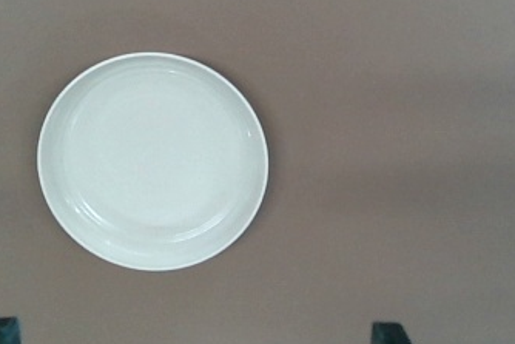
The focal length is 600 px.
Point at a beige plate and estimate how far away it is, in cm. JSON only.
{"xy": [154, 161], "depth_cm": 53.5}
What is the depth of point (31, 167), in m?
0.542
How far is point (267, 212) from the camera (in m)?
0.555
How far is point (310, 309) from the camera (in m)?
0.580
